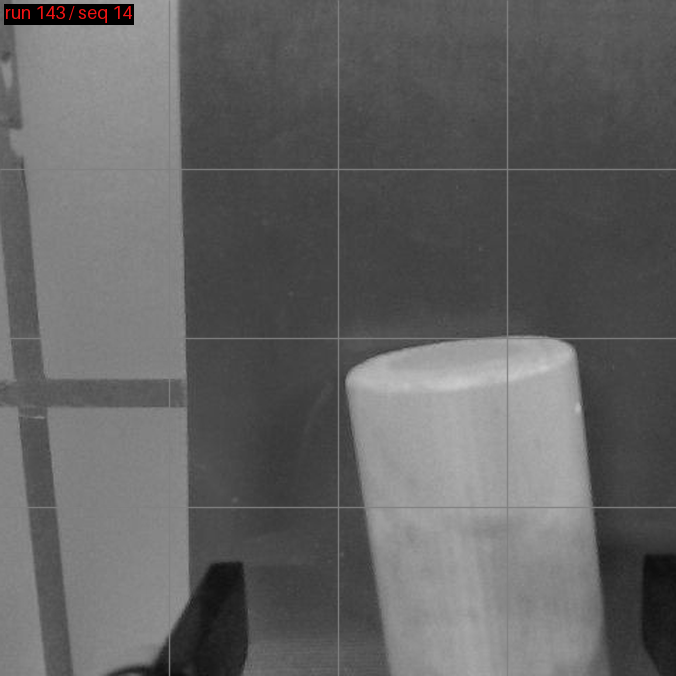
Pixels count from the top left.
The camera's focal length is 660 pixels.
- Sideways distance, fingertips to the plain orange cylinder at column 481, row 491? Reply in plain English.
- Compared with the fingertips, the plain orange cylinder at column 481, row 491 sits off to the side by 0.5 centimetres to the right.
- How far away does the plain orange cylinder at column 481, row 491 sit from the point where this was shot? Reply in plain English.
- Seen from the camera, the plain orange cylinder at column 481, row 491 lies at a depth of 12.4 centimetres.
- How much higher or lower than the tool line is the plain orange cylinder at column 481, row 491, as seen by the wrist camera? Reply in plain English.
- In the gripper frame, the vertical correction needed to align with the plain orange cylinder at column 481, row 491 is 3.2 centimetres up.
